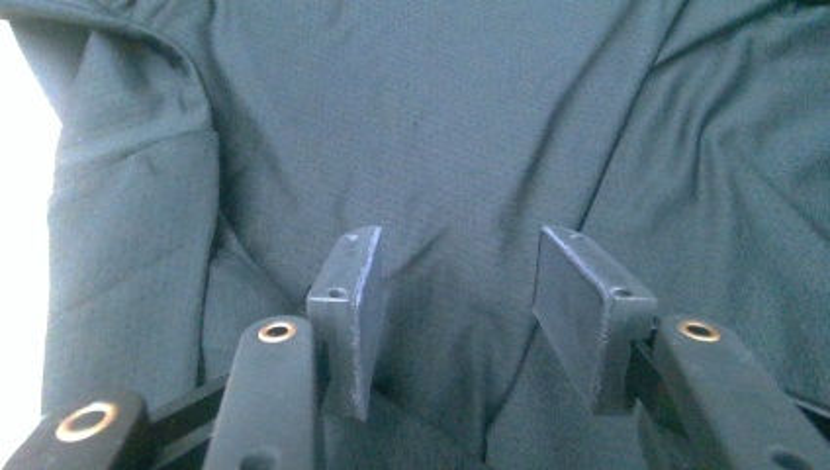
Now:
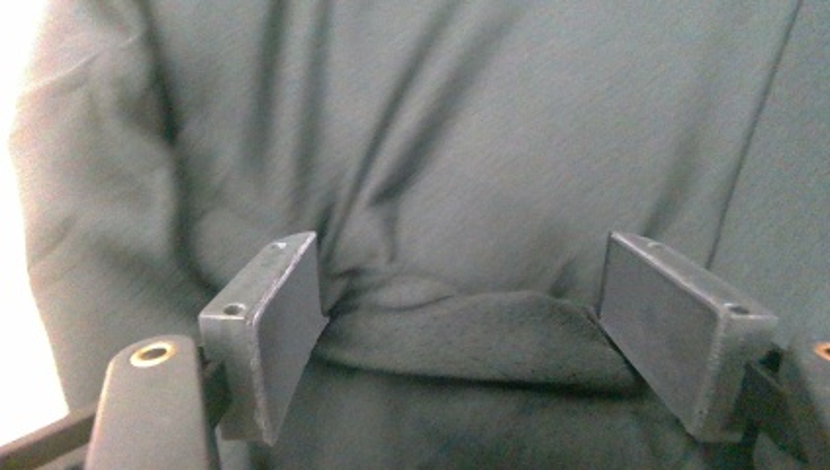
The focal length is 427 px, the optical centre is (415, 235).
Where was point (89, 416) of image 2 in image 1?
on the gripper
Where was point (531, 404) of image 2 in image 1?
out of view
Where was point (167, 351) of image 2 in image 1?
on the gripper
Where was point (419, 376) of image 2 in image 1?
out of view
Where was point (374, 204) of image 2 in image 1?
hidden
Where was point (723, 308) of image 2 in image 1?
moved
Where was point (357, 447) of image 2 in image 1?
out of view
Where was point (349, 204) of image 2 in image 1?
hidden
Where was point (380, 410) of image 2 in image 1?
out of view
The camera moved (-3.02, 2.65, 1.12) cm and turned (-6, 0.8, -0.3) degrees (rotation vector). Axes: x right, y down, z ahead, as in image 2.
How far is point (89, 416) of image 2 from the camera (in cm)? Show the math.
In image 1: it moves with the camera, so can't triangulate
Estimated depth ≈ 6.1 cm
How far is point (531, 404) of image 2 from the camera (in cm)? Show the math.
In image 1: out of view, so can't triangulate
Estimated depth ≈ 10.3 cm
